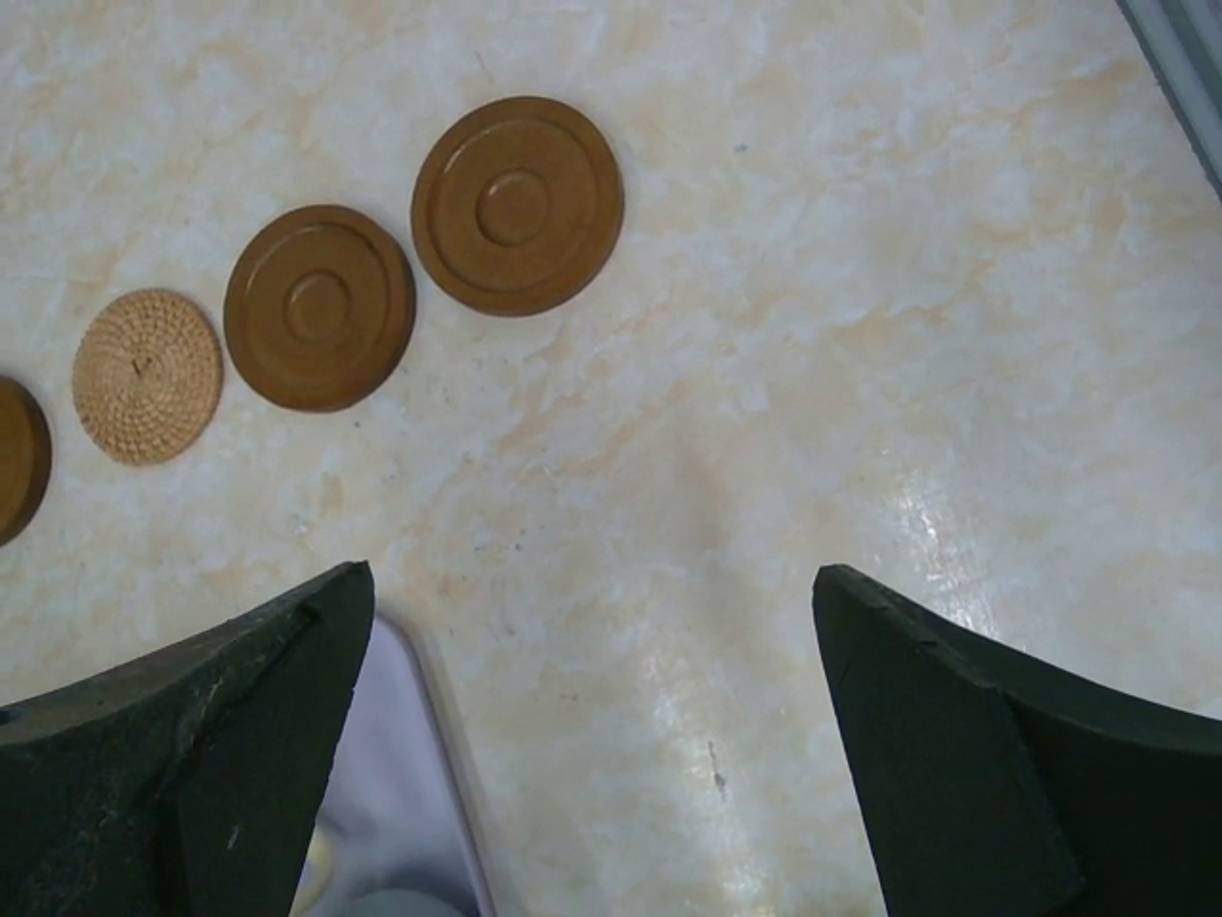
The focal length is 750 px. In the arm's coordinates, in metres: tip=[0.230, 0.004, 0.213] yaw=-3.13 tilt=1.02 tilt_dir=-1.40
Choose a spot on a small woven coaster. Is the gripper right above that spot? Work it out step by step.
Small woven coaster: at (146, 371)
Spot straight below the gripper: (706, 561)
Error right in the image: about -0.309 m
Error up in the image: about 0.104 m
Image right, in the arm's axes = (cos(yaw), sin(yaw)) = (cos(-3.13), sin(-3.13)) = (-1.000, -0.012)
Image up, in the arm's axes = (-sin(yaw), cos(yaw)) = (0.012, -1.000)
Move = error right * image right + error up * image up = -0.309 * (-1.000, -0.012) + 0.104 * (0.012, -1.000) = (0.310, -0.100) m
Goal = tip + move = (0.230, 0.004) + (0.310, -0.100) = (0.540, -0.096) m
Distance to move = sqrt(0.310^2 + (-0.100)^2) = 0.326 m
Lined up (within 0.02 m)? 0.326 >= 0.02, so no
